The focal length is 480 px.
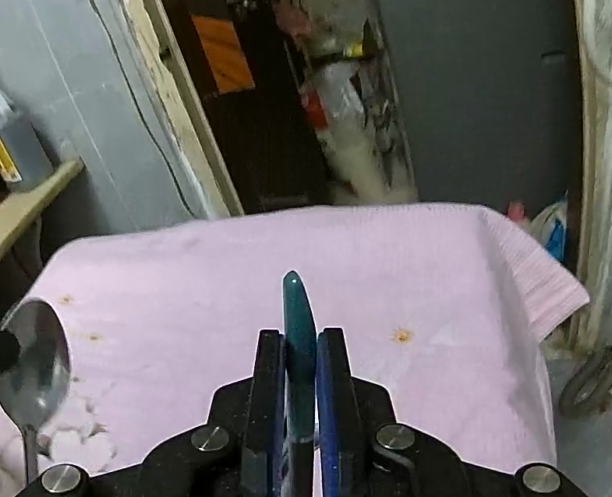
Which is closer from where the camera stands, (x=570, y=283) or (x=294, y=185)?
(x=570, y=283)

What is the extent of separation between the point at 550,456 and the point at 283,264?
0.839 feet

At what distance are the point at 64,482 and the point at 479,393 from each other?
0.806 ft

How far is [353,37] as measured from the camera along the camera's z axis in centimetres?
181.4

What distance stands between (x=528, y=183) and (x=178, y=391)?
3.542ft

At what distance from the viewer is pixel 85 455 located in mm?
294

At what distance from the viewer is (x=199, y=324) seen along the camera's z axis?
371mm

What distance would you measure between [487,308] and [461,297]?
0.070 ft

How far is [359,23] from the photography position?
179.0 cm

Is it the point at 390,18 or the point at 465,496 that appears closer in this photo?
the point at 465,496

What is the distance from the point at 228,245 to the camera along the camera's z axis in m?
0.433

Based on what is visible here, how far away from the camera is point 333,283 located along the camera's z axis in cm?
36.9

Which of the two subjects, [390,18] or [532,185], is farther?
[532,185]

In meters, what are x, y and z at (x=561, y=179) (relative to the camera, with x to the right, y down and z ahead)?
(0.668, -0.172, 1.115)

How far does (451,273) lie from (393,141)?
4.644 ft

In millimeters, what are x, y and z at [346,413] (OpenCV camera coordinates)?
(8, 32, 89)

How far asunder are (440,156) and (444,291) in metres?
0.848

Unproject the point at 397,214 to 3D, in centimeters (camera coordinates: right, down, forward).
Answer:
(7.9, -2.9, 41.0)

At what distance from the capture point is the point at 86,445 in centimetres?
30.1

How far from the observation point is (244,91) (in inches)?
58.38

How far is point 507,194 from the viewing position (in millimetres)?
1158

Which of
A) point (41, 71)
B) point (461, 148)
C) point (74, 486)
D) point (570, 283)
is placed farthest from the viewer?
point (461, 148)

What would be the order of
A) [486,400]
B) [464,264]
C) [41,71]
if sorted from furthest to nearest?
[41,71], [464,264], [486,400]
